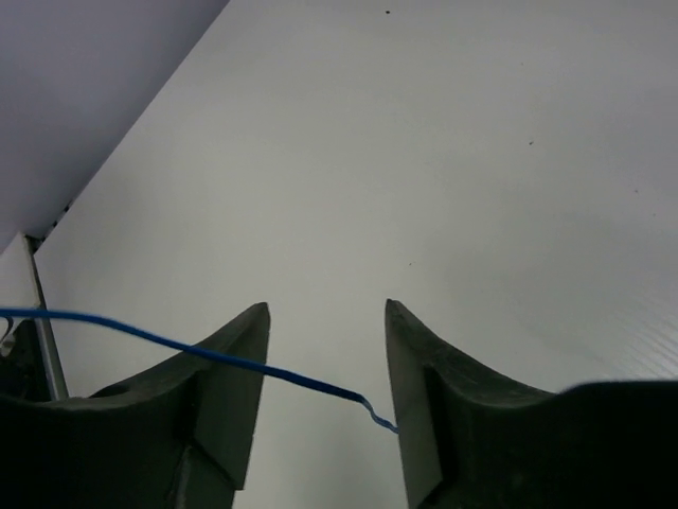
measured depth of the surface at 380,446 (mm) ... 239
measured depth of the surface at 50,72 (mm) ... 540
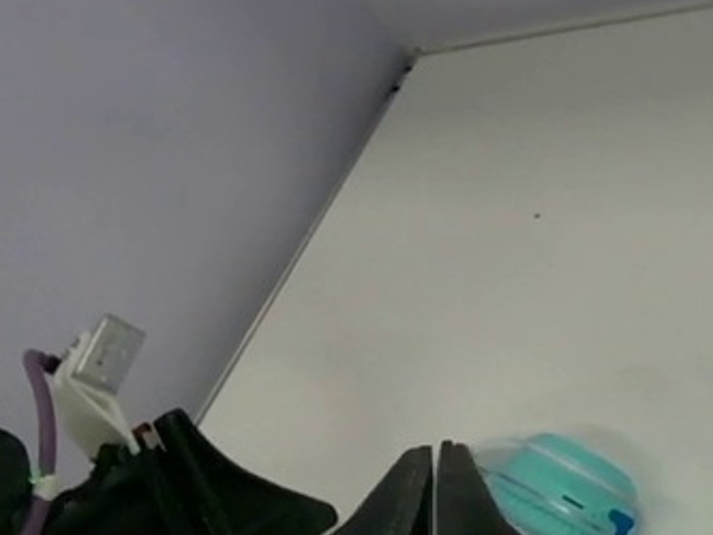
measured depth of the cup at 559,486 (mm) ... 409
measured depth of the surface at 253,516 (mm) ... 451
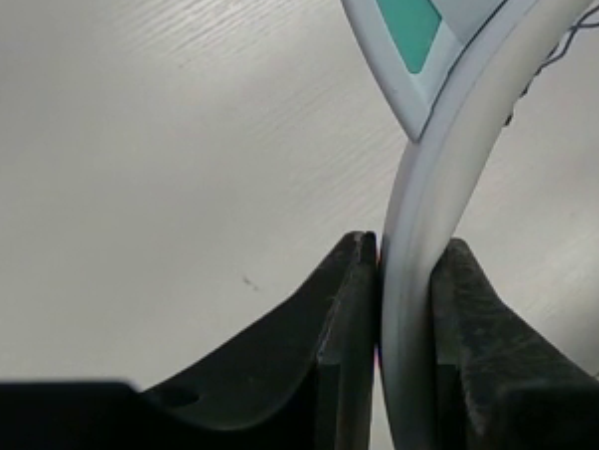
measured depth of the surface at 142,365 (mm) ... 477
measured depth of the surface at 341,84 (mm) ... 488
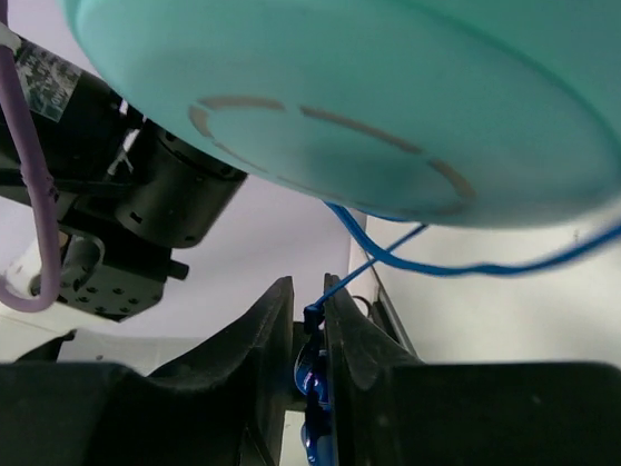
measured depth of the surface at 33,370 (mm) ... 34
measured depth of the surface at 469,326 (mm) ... 298
